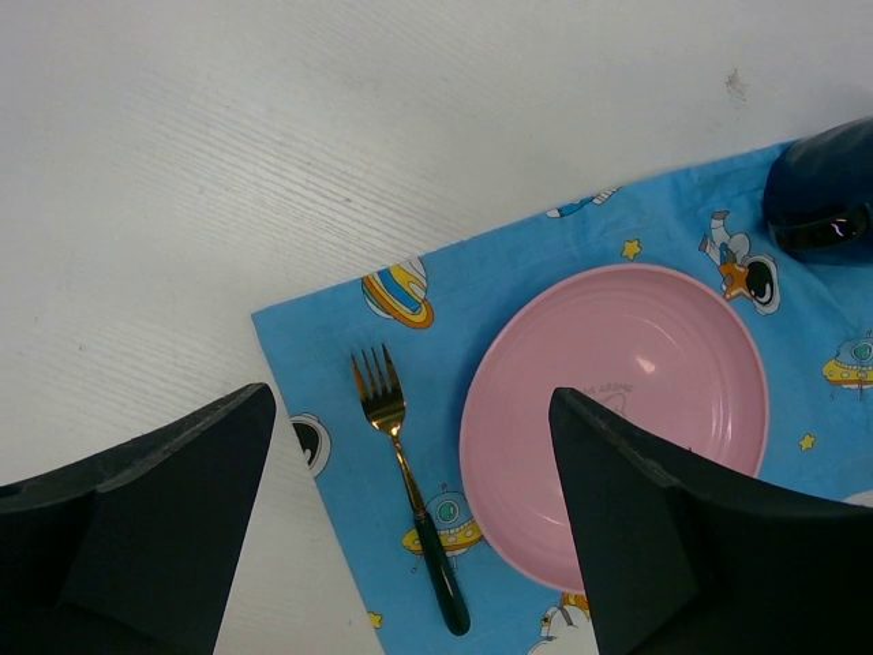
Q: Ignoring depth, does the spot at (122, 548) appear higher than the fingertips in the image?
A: No
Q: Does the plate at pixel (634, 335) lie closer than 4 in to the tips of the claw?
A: No
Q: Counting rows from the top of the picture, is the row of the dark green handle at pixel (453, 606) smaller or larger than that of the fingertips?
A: Larger
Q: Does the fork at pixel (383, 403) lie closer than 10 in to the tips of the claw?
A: Yes
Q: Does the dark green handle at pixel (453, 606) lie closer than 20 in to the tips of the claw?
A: Yes
